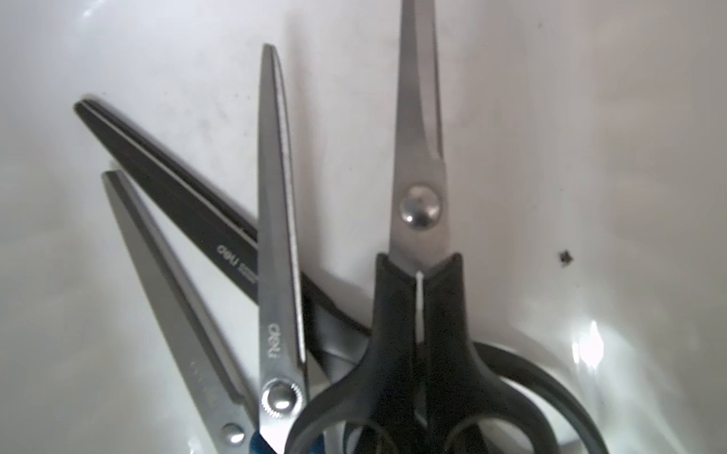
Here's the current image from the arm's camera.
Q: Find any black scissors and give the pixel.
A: 418,210
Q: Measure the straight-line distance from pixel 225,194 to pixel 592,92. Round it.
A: 4 inches.
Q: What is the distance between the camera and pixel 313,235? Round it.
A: 5 inches.
